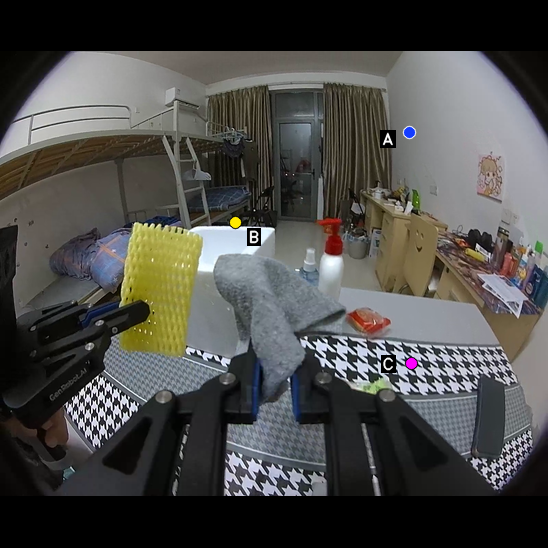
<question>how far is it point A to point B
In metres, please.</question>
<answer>3.037 metres</answer>
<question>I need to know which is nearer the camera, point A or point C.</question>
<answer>Point C</answer>
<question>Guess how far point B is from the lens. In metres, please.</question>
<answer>3.322 metres</answer>
